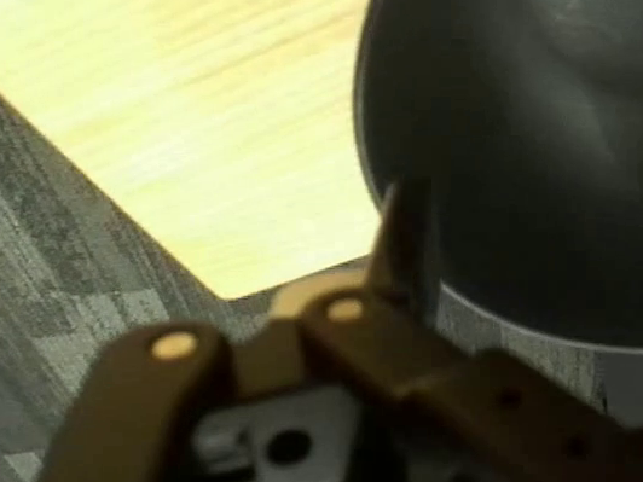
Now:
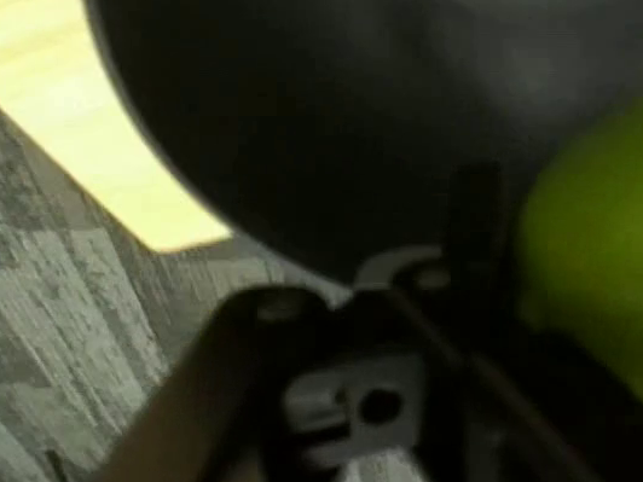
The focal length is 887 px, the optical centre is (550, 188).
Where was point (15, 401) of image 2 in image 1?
hidden
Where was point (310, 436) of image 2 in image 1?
on the gripper
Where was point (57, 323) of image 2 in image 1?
hidden
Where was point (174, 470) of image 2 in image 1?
on the gripper
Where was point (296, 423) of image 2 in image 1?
on the gripper
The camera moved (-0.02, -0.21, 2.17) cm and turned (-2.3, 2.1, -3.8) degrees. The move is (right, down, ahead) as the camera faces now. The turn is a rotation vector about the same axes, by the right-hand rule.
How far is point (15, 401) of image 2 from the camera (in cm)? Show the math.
In image 1: hidden, so can't triangulate
Estimated depth ≈ 169.5 cm
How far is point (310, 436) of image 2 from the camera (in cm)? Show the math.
In image 1: it moves with the camera, so can't triangulate
Estimated depth ≈ 10.7 cm
